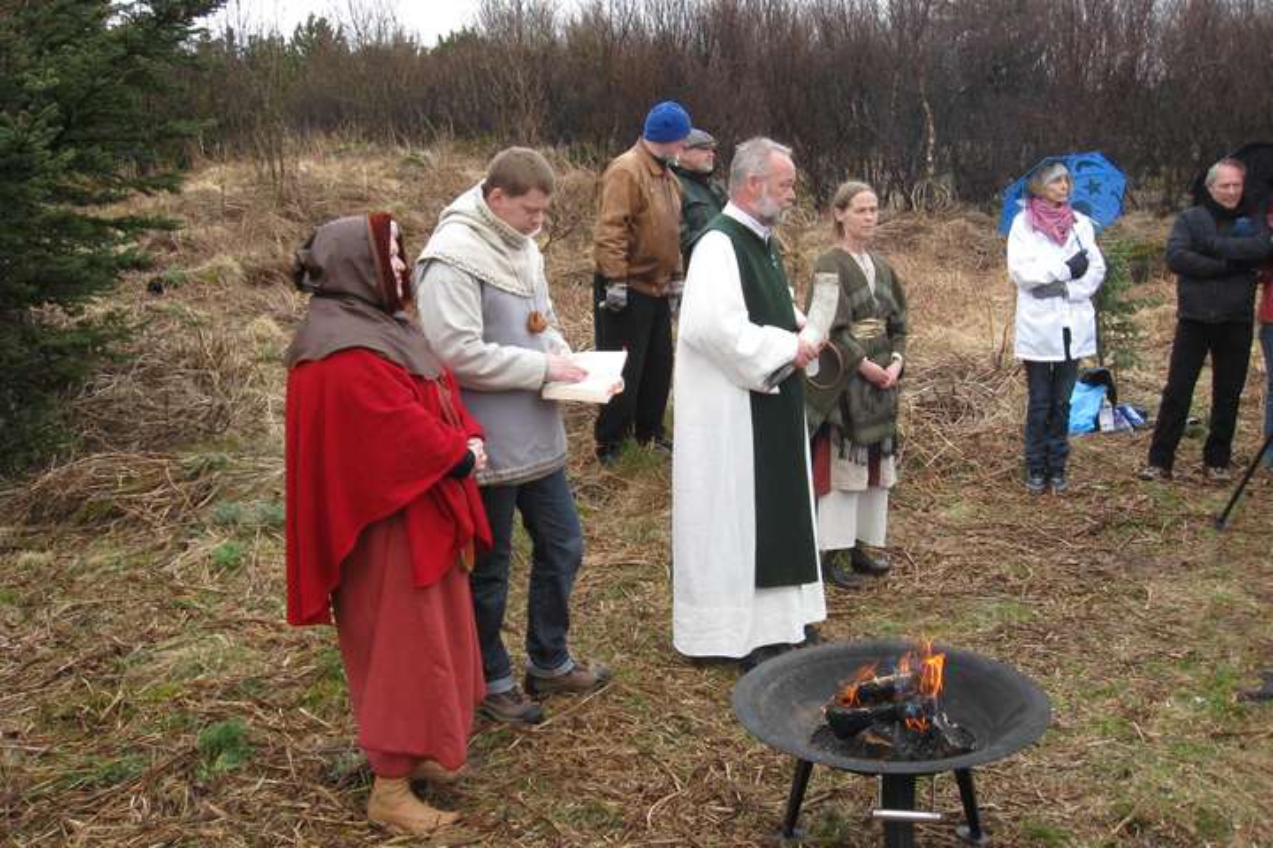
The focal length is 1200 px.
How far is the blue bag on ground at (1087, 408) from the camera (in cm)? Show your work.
Edge pixels: (1087, 382), (1079, 435)
Real size ~ 35.8 cm
Size in the image = sqrt((1087 - 1079)**2 + (435 - 382)**2) = 54 px
Distance = focal length * real size / size in the image = 1200 * 35.8 / 54 = 795.6 cm
